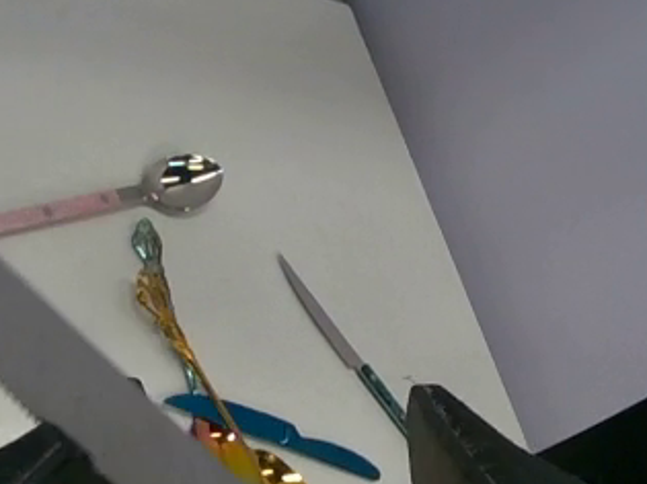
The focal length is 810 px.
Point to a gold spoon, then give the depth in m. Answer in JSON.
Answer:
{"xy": [198, 366], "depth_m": 0.521}

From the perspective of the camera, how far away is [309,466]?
573 millimetres

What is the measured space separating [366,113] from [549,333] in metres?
0.310

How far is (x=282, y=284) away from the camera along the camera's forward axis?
63.5cm

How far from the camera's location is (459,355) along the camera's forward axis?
80.9 centimetres

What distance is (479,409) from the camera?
801mm

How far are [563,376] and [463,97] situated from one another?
328mm

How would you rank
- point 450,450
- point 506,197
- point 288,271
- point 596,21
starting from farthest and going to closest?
point 506,197, point 596,21, point 288,271, point 450,450

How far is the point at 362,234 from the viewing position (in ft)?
2.485

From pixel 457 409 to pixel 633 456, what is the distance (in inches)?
2.39

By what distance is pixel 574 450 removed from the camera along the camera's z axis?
17.7cm

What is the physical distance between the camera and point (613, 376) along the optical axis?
0.844 meters

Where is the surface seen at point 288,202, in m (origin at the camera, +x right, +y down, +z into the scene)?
(-0.030, -0.033, 0.685)

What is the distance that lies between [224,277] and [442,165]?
42.1 centimetres

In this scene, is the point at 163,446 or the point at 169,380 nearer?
the point at 163,446

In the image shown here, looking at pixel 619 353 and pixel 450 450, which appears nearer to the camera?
pixel 450 450

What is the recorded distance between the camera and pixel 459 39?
2.992 ft

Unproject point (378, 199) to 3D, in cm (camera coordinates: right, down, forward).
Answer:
(5.5, -4.1, 81.0)

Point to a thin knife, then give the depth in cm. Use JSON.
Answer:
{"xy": [337, 339], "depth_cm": 65.9}

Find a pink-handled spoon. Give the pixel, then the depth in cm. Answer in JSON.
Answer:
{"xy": [101, 197], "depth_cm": 51.9}
